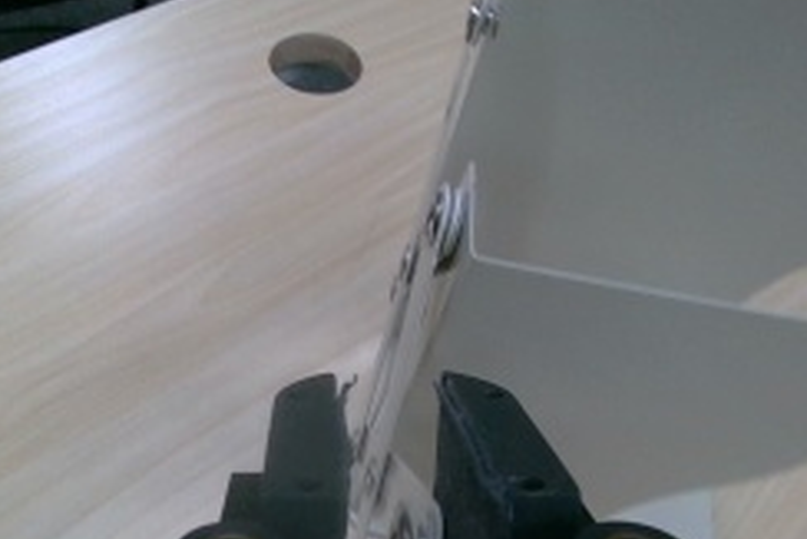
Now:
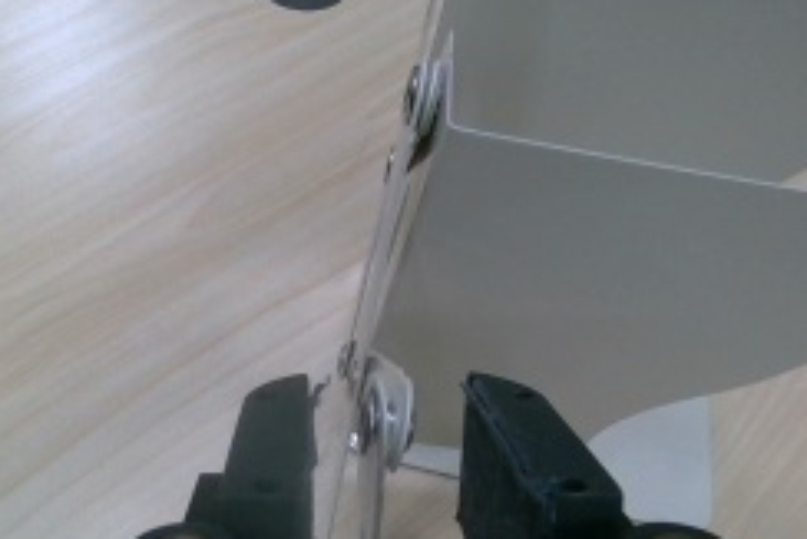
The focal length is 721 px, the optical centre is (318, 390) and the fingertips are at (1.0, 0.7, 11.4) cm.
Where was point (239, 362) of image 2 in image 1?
[250, 437]
